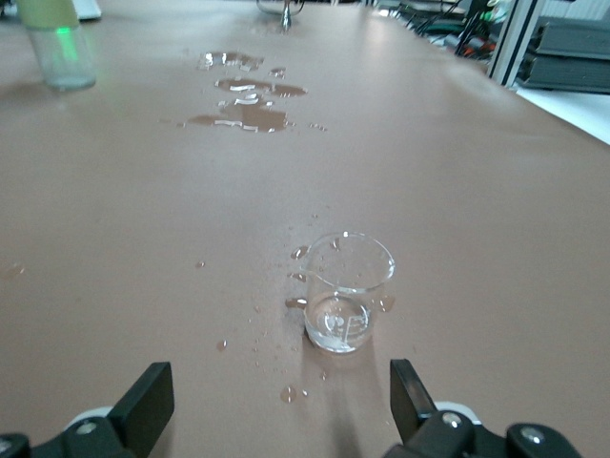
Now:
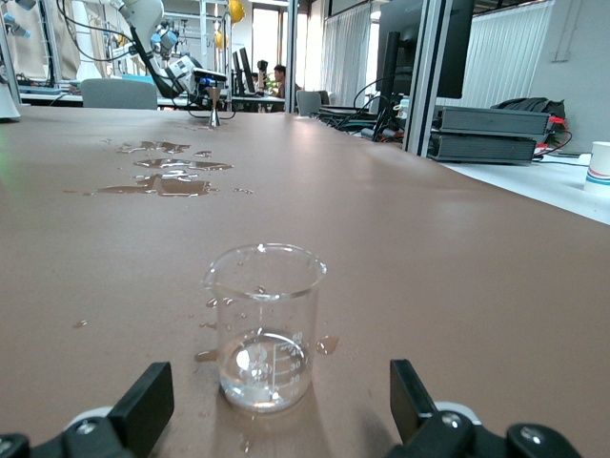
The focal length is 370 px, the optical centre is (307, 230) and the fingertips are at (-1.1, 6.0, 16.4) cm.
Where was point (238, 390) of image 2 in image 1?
[319, 337]
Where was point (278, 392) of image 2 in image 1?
[348, 344]
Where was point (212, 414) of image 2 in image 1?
[299, 349]
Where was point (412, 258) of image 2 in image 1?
[471, 221]
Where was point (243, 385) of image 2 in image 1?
[324, 336]
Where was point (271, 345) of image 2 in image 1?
[347, 316]
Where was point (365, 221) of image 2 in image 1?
[433, 174]
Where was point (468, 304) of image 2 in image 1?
[513, 278]
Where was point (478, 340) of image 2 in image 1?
[514, 315]
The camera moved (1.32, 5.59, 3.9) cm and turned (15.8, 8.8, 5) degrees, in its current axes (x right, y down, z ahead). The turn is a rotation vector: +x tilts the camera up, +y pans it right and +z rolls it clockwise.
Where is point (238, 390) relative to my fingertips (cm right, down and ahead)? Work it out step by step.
Match in image 1: (319, 337)
Lens distortion: small
Corrected for the turn = (319, 337) rotated by (-15.8, -8.8, -5) degrees = (275, 462)
Shift in y = 462 - 390 = 72 px
Pixels from centre = 462 - 230 = 232 px
Depth = (focal length * move down - pixels from centre * move ahead) / shift = (370 * 5.59 - 232 * 3.9) / 72 = (2068.3 - 904.8) / 72 = 1163.5 / 72 = 16.2 cm
Right of the camera = (x - centre x) * depth / focal length = (238 - 307) * 16.2 / 370 = -3.0 cm
Down from the camera = (y - centre y) * depth / focal length = (390 - 230) * 16.2 / 370 = 7.0 cm
From the fingertips = (right, down, depth) - fingertips = (-3.0, 7.0, 16.2) - (-1.1, 6.0, 16.4) = (-1.9, 1.0, -0.2) cm
Would closing now pinch that exact spot? yes
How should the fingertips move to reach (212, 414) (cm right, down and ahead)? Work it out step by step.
Match in image 1: (299, 349)
Lens distortion: small
Corrected for the turn = (299, 349) rotated by (-15.8, -8.8, -5) degrees = (253, 482)
Shift in y = 482 - 414 = 68 px
Pixels from centre = 482 - 230 = 252 px
Depth = (focal length * move down - pixels from centre * move ahead) / shift = (370 * 5.59 - 252 * 3.9) / 68 = (2068.3 - 982.8) / 68 = 1085.5 / 68 = 16.0 cm
Right of the camera = (x - centre x) * depth / focal length = (212 - 307) * 16.0 / 370 = -4.1 cm
Down from the camera = (y - centre y) * depth / focal length = (414 - 230) * 16.0 / 370 = 8.0 cm
From the fingertips = (right, down, depth) - fingertips = (-4.1, 8.0, 16.0) - (-1.1, 6.0, 16.4) = (-3.0, 2.0, -0.4) cm
Would closing now pinch that exact spot? no
